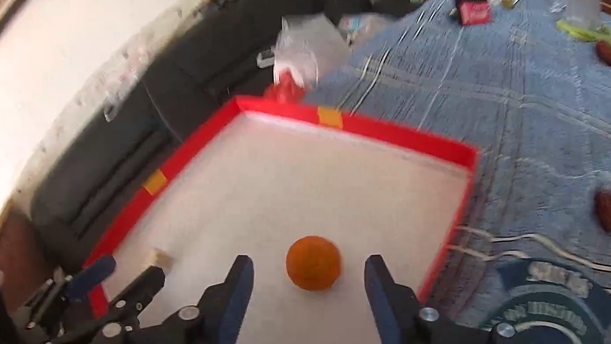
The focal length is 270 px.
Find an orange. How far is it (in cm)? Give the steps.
Location: (314, 263)
Opposite edges: (285, 263), (342, 263)
Size in pixels = 342 - 285 = 57 px
Real size ≈ 3.1 cm
Depth = focal length * real size / size in pixels = 270 * 3.1 / 57 = 14.7 cm
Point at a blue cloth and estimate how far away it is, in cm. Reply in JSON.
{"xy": [509, 80], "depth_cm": 19.7}
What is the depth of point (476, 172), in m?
0.166
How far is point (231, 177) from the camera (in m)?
0.245
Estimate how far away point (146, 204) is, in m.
0.251
